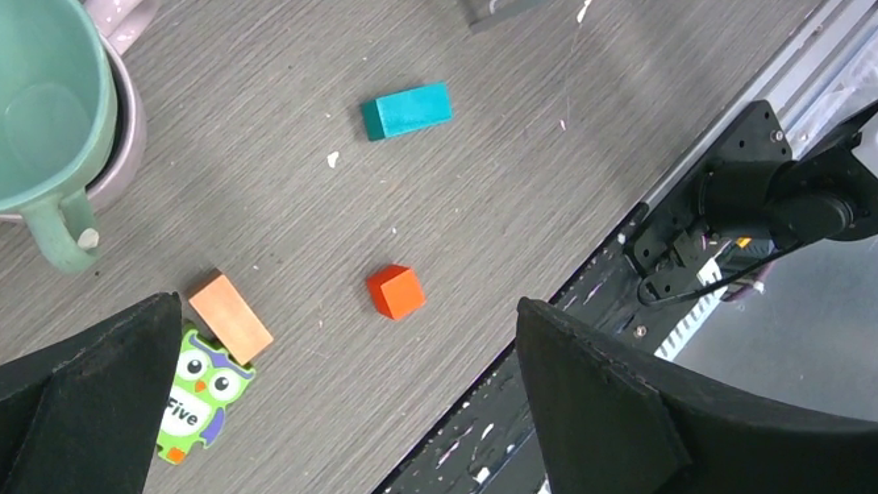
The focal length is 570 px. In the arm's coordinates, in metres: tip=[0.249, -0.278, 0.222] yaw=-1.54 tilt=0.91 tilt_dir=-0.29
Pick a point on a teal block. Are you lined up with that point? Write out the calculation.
Teal block: pixel (404, 112)
Going straight down, the gripper lands at: (222, 258)
Gap right in the picture ≈ 0.107 m
Gap up in the picture ≈ 0.088 m
Picture right, in the arm's axes = (cos(yaw), sin(yaw)) = (cos(-1.54), sin(-1.54)) = (0.031, -1.000)
Picture up, in the arm's axes = (-sin(yaw), cos(yaw)) = (1.000, 0.031)
Move = gap right · picture right + gap up · picture up = 0.107 · (0.031, -1.000) + 0.088 · (1.000, 0.031) = (0.091, -0.104) m
Goal = tip + move = (0.249, -0.278) + (0.091, -0.104) = (0.340, -0.382) m
Length of the move = √(0.091² + (-0.104)²) = 0.138 m
Lined up (within 0.02 m)? 0.138 ≥ 0.02, so no
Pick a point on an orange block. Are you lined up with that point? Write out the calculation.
Orange block: pixel (392, 283)
Going straight down, the gripper lands at: (222, 258)
Gap right in the picture ≈ 0.102 m
Gap up in the picture ≈ -0.017 m
Picture right, in the arm's axes = (cos(yaw), sin(yaw)) = (cos(-1.54), sin(-1.54)) = (0.031, -1.000)
Picture up, in the arm's axes = (-sin(yaw), cos(yaw)) = (1.000, 0.031)
Move = gap right · picture right + gap up · picture up = 0.102 · (0.031, -1.000) + (-0.017) · (1.000, 0.031) = (-0.014, -0.103) m
Goal = tip + move = (0.249, -0.278) + (-0.014, -0.103) = (0.235, -0.381) m
Length of the move = √((-0.014)² + (-0.103)²) = 0.104 m
Lined up (within 0.02 m)? 0.104 ≥ 0.02, so no
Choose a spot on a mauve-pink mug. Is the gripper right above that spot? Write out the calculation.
Mauve-pink mug: pixel (121, 3)
Going straight down, the gripper lands at: (222, 258)
Gap right in the picture ≈ -0.054 m
Gap up in the picture ≈ 0.115 m
Picture right, in the arm's axes = (cos(yaw), sin(yaw)) = (cos(-1.54), sin(-1.54)) = (0.031, -1.000)
Picture up, in the arm's axes = (-sin(yaw), cos(yaw)) = (1.000, 0.031)
Move = gap right · picture right + gap up · picture up = -0.054 · (0.031, -1.000) + 0.115 · (1.000, 0.031) = (0.113, 0.058) m
Goal = tip + move = (0.249, -0.278) + (0.113, 0.058) = (0.362, -0.220) m
Length of the move = √(0.113² + 0.058²) = 0.127 m
Lined up (within 0.02 m)? 0.127 ≥ 0.02, so no
